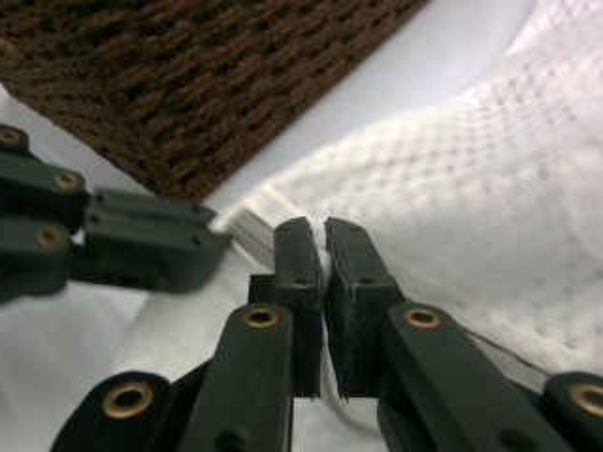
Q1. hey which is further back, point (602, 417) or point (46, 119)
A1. Of point (602, 417) and point (46, 119), the camera is farther from point (46, 119).

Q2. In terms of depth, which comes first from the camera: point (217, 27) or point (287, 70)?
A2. From the camera's viewpoint, the closer of point (217, 27) and point (287, 70) is point (217, 27).

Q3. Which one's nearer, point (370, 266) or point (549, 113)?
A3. Of point (370, 266) and point (549, 113), the one in front from the camera's view is point (370, 266).

